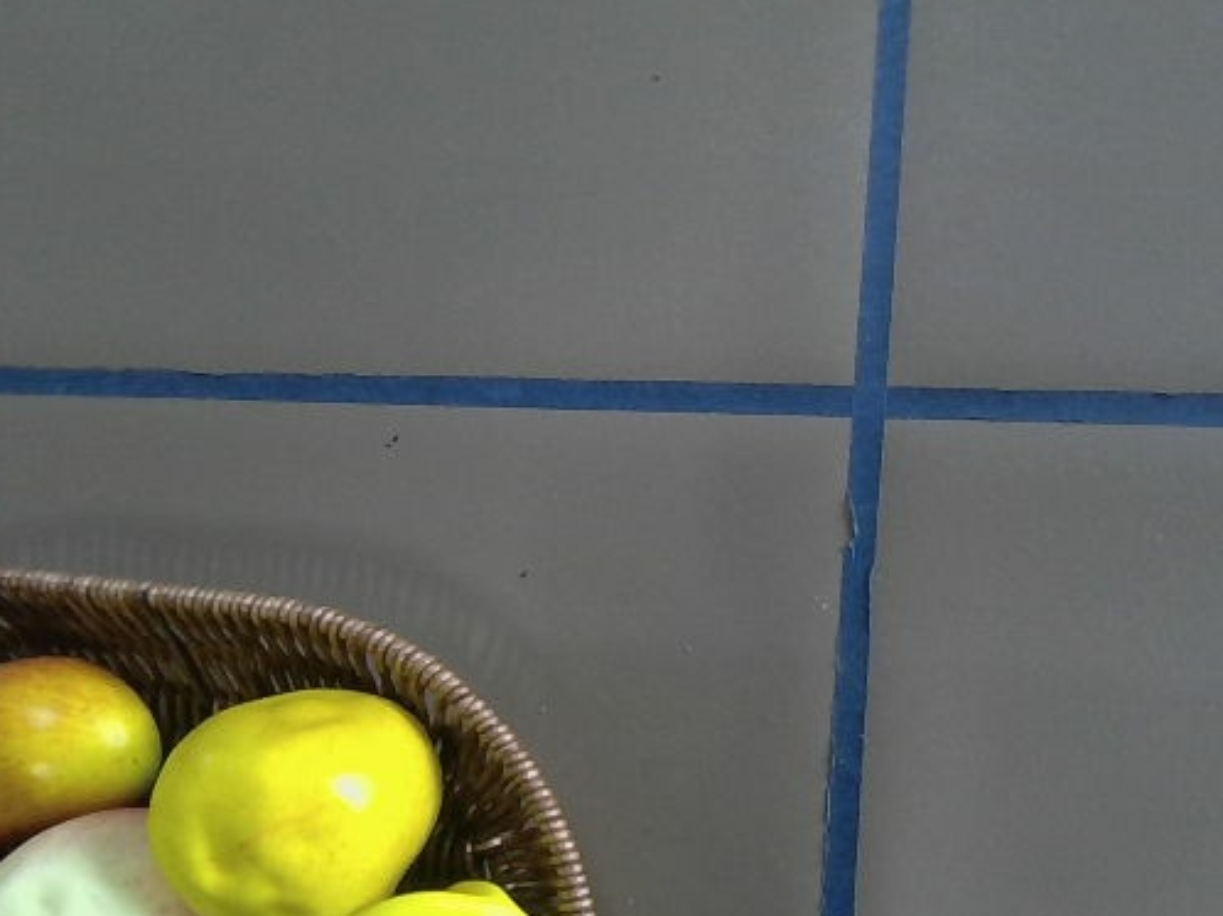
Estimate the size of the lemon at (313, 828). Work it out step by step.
True span ≈ 6.5 cm
Edge pixels: (227, 710), (368, 902)
Span in pixels = √((368 - 227)² + (902 - 710)²) = 238 px
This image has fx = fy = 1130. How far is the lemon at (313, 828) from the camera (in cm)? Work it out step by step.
Distance from the camera = focal length · true span / span in pixels = 1130 · 6.5 / 238 = 30.9 cm
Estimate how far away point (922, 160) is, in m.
0.359
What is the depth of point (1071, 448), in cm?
34.6
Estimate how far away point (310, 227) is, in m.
0.393
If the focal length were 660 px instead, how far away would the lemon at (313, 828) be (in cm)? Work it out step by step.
Distance from the camera = focal length · true span / span in pixels = 660 · 6.5 / 238 = 18.0 cm
